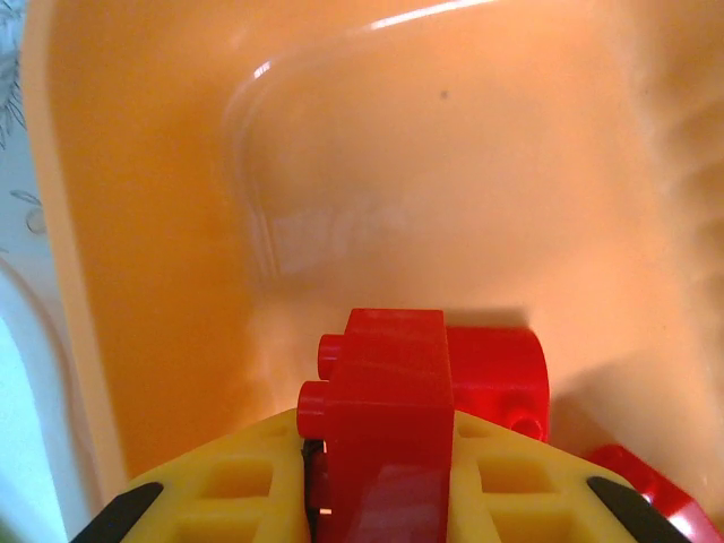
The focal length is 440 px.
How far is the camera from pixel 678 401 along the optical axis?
130 mm

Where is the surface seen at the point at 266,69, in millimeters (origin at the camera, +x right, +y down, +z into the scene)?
(-29, -59, 128)

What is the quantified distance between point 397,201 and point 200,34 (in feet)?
0.225

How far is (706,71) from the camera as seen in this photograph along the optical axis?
0.384 ft

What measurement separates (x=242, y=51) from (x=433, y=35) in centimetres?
5.7

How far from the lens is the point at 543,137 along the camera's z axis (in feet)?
0.438

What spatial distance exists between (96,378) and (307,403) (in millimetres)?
40

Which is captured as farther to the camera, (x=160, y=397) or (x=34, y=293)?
(x=34, y=293)

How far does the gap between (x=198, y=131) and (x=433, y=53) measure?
74mm

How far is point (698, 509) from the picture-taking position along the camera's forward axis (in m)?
0.106

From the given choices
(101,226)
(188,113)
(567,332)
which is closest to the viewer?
(101,226)

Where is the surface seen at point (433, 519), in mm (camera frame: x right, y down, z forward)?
(10, 37, 65)

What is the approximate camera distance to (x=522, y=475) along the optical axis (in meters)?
0.070

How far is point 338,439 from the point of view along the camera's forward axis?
6.5 cm

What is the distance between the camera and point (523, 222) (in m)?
0.134

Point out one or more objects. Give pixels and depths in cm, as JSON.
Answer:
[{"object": "shallow orange plastic dish", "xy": [147, 225], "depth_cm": 9.9}, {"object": "small red plastic brick", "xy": [385, 407], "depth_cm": 6.3}]

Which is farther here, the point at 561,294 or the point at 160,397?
the point at 561,294

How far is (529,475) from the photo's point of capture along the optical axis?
6.9 centimetres
